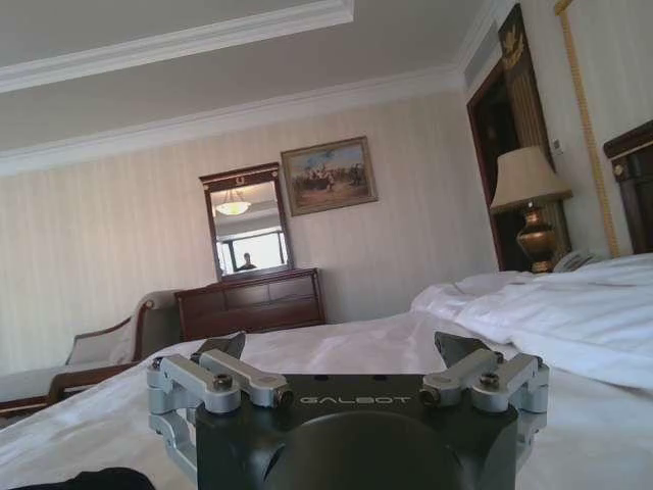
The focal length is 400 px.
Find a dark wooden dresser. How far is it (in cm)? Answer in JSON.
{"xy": [278, 300], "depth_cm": 311.1}
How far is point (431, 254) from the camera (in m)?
3.523
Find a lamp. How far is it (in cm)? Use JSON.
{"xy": [529, 181], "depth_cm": 214.8}
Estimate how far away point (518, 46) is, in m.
2.460
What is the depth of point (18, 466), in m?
0.537
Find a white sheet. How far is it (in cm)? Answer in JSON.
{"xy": [595, 444], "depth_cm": 38.3}
